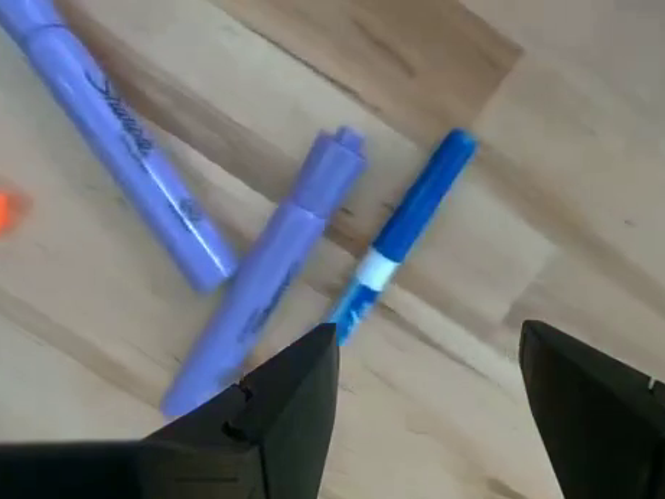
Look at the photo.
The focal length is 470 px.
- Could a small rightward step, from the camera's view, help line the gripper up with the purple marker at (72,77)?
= no
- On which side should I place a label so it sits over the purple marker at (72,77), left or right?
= left
